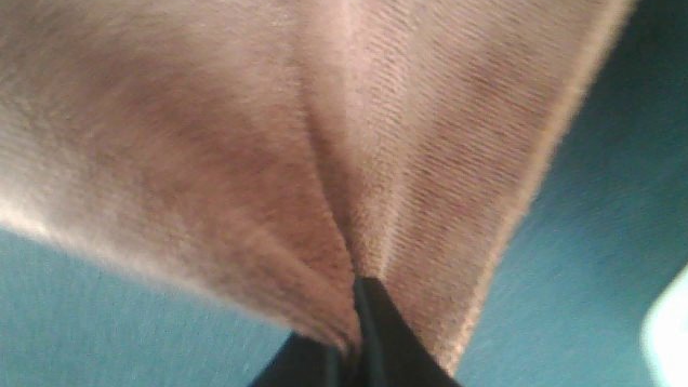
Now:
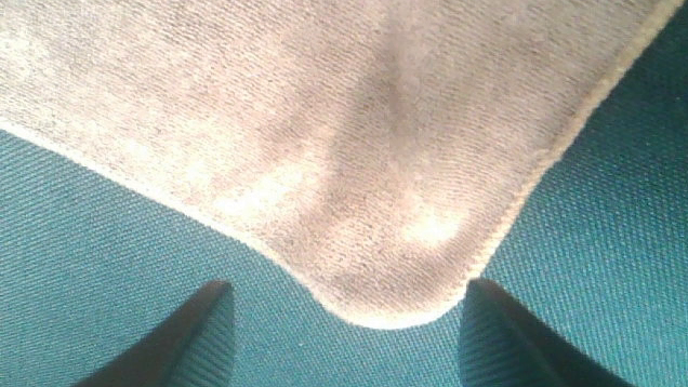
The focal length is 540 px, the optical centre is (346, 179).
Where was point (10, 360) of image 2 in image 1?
out of view
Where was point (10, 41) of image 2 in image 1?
out of view
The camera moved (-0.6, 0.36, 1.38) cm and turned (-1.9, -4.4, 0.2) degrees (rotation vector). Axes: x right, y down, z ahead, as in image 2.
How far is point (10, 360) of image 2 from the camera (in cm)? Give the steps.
Match in image 1: out of view, so can't triangulate
Depth ≈ 25.4 cm
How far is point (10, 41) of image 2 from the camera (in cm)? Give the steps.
Match in image 1: out of view, so can't triangulate
Depth ≈ 16.5 cm
